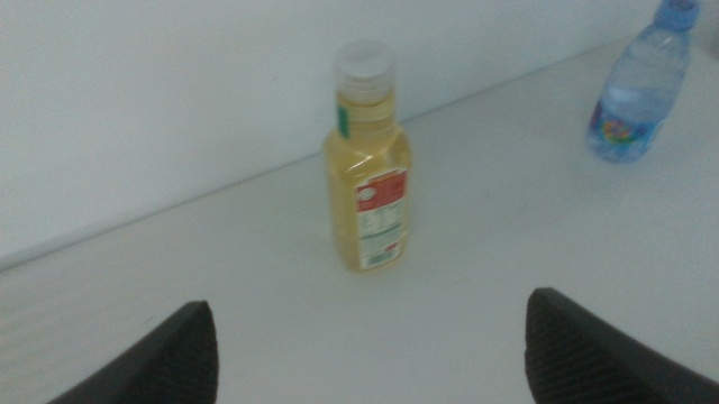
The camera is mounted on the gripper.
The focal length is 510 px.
Is the yellow bottle on the gripper's line, within 1.9 centimeters?
Answer: no
By how much should the gripper move forward to bring its tips level with the yellow bottle? No need to be exact. Tell me briefly.
Answer: 25 centimeters forward.
